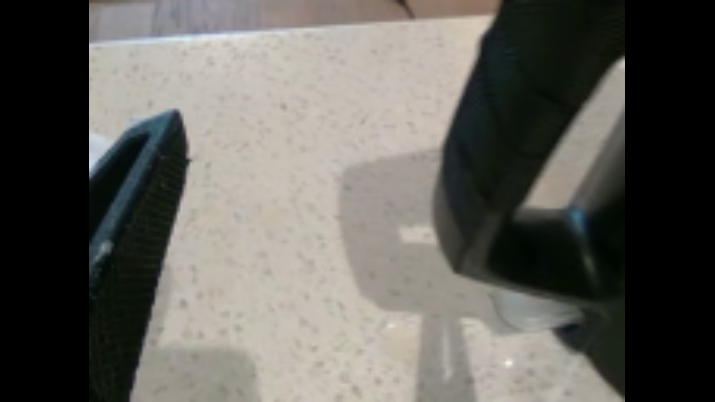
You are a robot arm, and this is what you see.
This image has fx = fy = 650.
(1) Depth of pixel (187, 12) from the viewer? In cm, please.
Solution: 159.5 centimetres
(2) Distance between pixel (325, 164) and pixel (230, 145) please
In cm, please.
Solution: 4.4 centimetres
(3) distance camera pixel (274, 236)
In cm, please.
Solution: 26.4 centimetres
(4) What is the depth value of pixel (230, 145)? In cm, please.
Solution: 29.0 centimetres
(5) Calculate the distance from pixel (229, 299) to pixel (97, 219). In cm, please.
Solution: 15.6 centimetres
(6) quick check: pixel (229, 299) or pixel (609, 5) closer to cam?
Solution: pixel (609, 5)
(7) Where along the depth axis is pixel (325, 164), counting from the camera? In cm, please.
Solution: 28.5 centimetres
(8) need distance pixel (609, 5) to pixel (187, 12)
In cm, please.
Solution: 162.0 centimetres
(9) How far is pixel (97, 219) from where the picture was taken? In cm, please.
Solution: 9.6 centimetres
